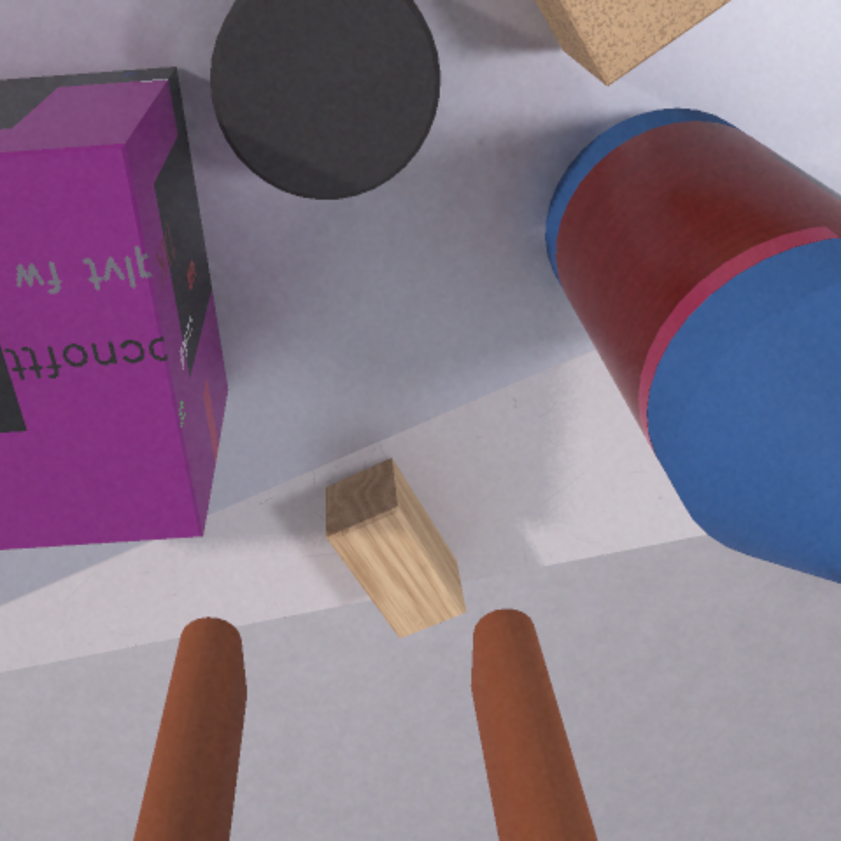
the bottle @ (x=749, y=340) gripper-relative location: right by 2.8 in / up by 0.6 in / forward by 2.6 in
the cylinder @ (x=325, y=91) gripper-relative location: left by 0.2 in / up by 1.9 in / forward by 5.7 in
point (x=831, y=76) gripper-relative location: right by 5.4 in / up by 1.8 in / forward by 7.2 in
tool tip to the block @ (x=393, y=549): 7.6 in
fingertip-to-point (x=512, y=291) lateral offset: right by 2.1 in
point (x=162, y=363) L/R of the jaws: left
point (x=162, y=363) offset from fingertips along pointing direction: 4.2 in
